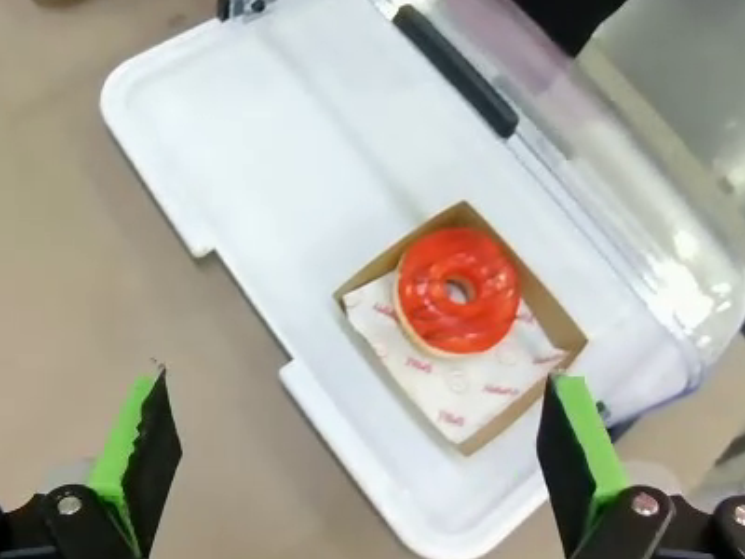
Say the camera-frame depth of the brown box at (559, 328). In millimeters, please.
about 476 mm

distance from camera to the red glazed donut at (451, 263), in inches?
about 18.5 in

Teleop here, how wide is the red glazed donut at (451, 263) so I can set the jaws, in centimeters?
about 8.8 cm

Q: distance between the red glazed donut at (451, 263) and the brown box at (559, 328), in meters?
about 0.098 m

